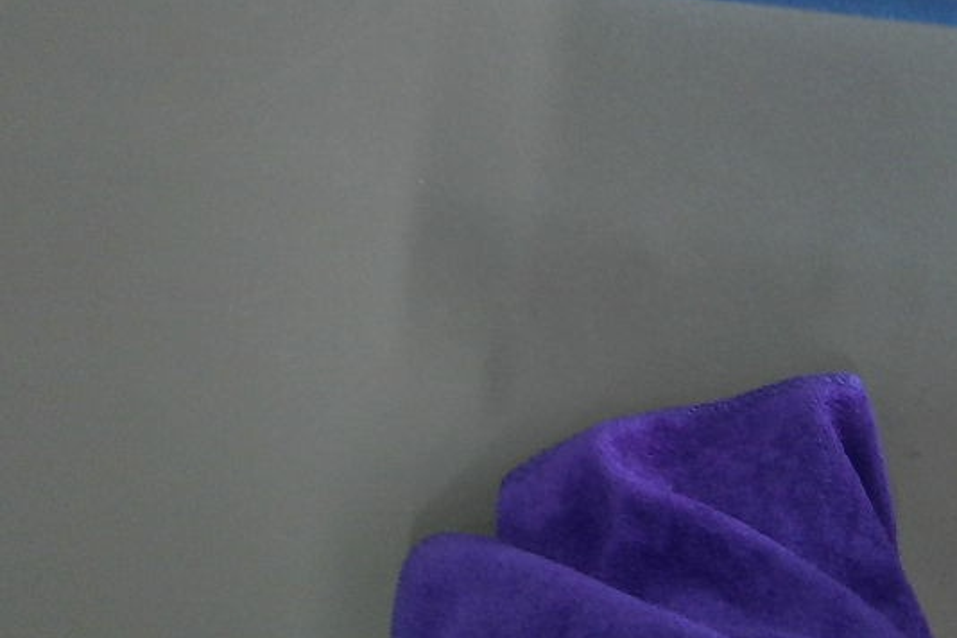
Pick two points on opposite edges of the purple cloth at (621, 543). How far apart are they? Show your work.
Real size ≈ 13.6 cm
Edge pixels: (422, 543), (895, 543)
Size in pixels = 895 − 422 = 473 px
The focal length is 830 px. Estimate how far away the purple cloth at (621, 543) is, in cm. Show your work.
Distance from the camera = focal length × real size ÷ size in pixels = 830 × 13.6 ÷ 473 = 23.9 cm
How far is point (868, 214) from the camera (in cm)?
25.5
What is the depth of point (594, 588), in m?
0.20
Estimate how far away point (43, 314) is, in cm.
28.0
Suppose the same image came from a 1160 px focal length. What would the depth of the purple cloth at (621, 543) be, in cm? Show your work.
Distance from the camera = focal length × real size ÷ size in pixels = 1160 × 13.6 ÷ 473 = 33.4 cm
